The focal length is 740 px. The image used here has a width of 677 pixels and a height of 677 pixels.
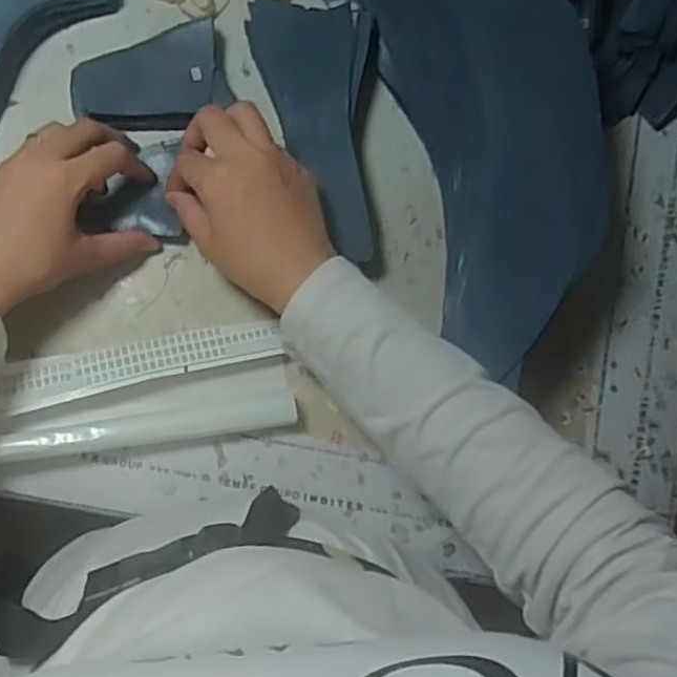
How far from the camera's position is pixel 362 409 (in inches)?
15.73

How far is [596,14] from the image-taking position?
0.530 m

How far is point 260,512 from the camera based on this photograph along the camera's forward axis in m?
0.368

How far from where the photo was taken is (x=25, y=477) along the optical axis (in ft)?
1.422

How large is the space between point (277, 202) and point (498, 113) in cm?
13.8

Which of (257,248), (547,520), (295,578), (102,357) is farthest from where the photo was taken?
(102,357)

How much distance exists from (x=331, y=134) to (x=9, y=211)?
0.200 m

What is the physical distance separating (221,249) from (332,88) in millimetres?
142

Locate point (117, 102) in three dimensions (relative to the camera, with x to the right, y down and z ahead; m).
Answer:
(-0.139, -0.148, 0.454)

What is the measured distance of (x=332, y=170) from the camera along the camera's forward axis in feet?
1.532

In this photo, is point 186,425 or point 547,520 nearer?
point 547,520

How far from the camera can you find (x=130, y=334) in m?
0.467

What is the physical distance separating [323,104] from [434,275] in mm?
133

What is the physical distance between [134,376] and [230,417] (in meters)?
0.064

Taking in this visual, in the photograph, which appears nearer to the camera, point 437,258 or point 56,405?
point 56,405

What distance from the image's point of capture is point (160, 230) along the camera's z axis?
461 millimetres

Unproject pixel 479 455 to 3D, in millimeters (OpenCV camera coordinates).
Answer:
(68, 57, 368)

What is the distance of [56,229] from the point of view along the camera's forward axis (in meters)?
0.389

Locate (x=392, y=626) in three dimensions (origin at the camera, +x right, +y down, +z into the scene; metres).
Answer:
(0.022, 0.120, 0.312)

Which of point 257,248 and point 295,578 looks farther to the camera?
point 257,248

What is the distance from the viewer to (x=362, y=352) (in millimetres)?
389

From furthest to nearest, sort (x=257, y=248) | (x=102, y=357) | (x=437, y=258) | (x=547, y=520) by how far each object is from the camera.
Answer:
(x=437, y=258)
(x=102, y=357)
(x=257, y=248)
(x=547, y=520)

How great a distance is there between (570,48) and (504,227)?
117mm
